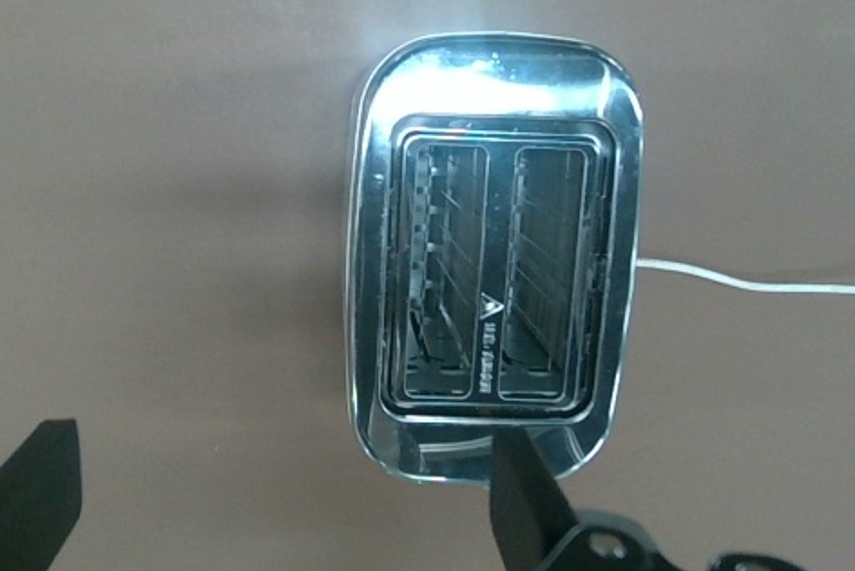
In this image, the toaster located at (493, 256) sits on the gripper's right.
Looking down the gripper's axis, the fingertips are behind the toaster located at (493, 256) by 22 centimetres.
